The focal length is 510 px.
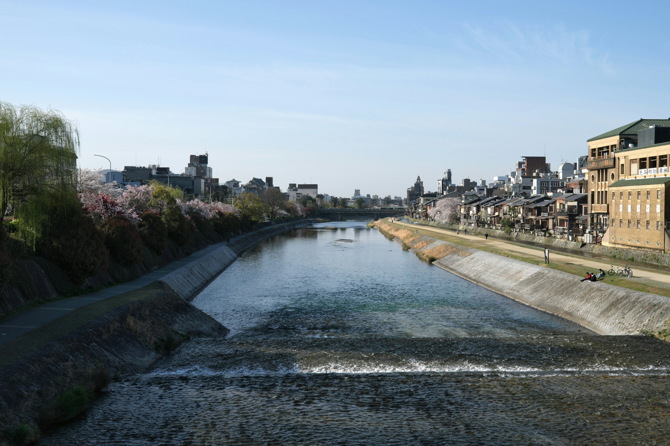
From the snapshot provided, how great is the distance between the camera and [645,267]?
49.7m

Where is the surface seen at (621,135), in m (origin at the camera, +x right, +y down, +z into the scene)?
(38.93, -11.95, 68.06)

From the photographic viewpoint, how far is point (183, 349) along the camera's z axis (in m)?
29.0

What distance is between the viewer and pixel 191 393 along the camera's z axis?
72.5 ft

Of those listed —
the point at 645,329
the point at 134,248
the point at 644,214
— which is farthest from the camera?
the point at 644,214

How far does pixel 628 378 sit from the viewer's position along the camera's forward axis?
76.9ft

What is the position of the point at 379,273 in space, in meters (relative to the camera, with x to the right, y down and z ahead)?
(5.34, 6.12, 61.10)

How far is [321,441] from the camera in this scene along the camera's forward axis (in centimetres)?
1771

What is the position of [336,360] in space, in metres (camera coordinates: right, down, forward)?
(0.07, 7.11, 26.33)

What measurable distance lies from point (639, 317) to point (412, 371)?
666 inches

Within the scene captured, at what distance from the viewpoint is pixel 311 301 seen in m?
42.6

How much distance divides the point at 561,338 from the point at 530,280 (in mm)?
16934

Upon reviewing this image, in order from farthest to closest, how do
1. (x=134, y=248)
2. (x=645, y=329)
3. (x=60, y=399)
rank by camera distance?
1. (x=134, y=248)
2. (x=645, y=329)
3. (x=60, y=399)

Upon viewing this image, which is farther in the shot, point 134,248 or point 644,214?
point 644,214

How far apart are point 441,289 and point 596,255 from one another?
88.2 feet

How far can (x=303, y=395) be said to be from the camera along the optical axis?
21.7 metres

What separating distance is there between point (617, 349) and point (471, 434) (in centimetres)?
1438

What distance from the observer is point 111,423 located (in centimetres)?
1908

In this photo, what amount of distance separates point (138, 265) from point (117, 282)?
602 cm

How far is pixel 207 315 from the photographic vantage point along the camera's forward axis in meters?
36.2

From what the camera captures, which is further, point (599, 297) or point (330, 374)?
point (599, 297)

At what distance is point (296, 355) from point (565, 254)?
1841 inches

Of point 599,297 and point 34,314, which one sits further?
point 599,297
